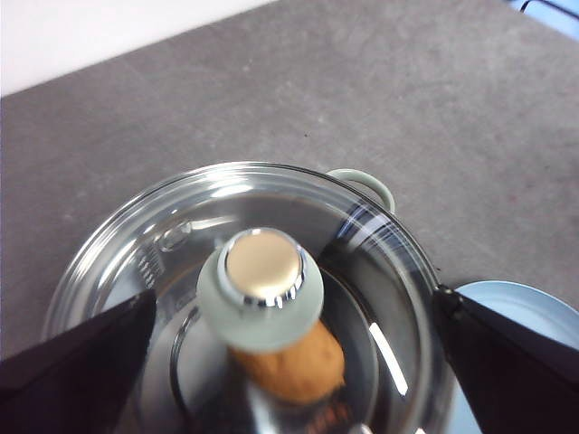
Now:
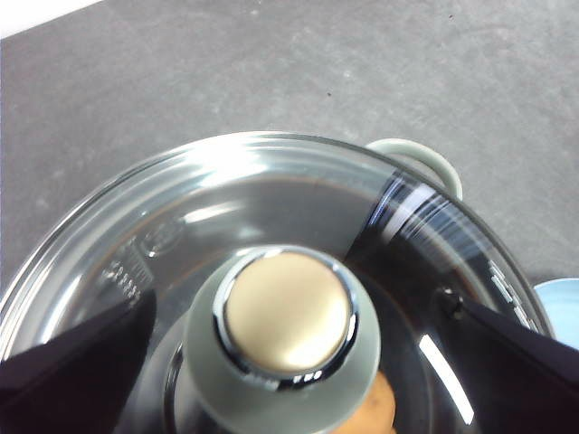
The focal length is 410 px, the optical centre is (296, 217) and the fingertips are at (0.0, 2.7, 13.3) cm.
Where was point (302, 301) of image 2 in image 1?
[272, 260]
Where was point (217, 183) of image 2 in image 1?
[216, 197]
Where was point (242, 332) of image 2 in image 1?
[235, 275]
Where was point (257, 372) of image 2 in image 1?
[244, 297]
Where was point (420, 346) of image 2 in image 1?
[370, 330]
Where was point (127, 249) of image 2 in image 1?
[150, 242]
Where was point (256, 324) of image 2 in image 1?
[244, 271]
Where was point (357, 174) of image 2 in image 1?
[319, 194]
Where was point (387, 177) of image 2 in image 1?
[341, 196]
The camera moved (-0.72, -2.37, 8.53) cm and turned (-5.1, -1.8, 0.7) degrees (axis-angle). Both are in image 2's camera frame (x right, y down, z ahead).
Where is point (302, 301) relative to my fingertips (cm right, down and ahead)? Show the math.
Same point in image 1: (272, 260)
Lens distortion: small
With the camera's turn undone = (272, 260) rotated by (5.1, 1.8, -0.7) degrees = (285, 224)
Disparity in y = 224 - 301 = -77 px
Pixels from centre = 224 - 217 = 7 px
Depth = (focal length × move down - pixels from centre × move ahead) / disparity = (410 × (-2.37) - 7 × 8.53) / (-77) = (-971.7 - 59.71) / (-77) = -1031.41 / (-77) = 13.4 cm
Right of the camera = (x - centre x) × depth / focal length = (302 - 296) × 13.4 / 410 = 0.2 cm
Down from the camera = (y - centre y) × depth / focal length = (301 - 217) × 13.4 / 410 = 2.7 cm
Offset = (right, down, depth) - fingertips = (0.2, 2.7, 13.4) - (0.0, 2.7, 13.3) = (0.2, 0.0, 0.1) cm
Between the fingers? yes
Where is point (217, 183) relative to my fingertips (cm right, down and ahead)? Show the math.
Same point in image 1: (216, 197)
Lens distortion: small
With the camera's turn undone = (216, 197) rotated by (5.1, 1.8, -0.7) degrees = (228, 161)
Disparity in y = 161 - 183 = -22 px
Pixels from centre = 161 - 217 = -56 px
Depth = (focal length × move down - pixels from centre × move ahead) / disparity = (410 × (-2.37) - (-56) × 8.53) / (-22) = (-971.7 - (-477.68)) / (-22) = -494.02 / (-22) = 22.5 cm
Right of the camera = (x - centre x) × depth / focal length = (217 - 296) × 22.5 / 410 = -4.3 cm
Down from the camera = (y - centre y) × depth / focal length = (183 - 217) × 22.5 / 410 = -1.9 cm
Offset = (right, down, depth) - fingertips = (-4.3, -1.9, 22.5) - (0.0, 2.7, 13.3) = (-4.3, -4.6, 9.2) cm
Between the fingers? no
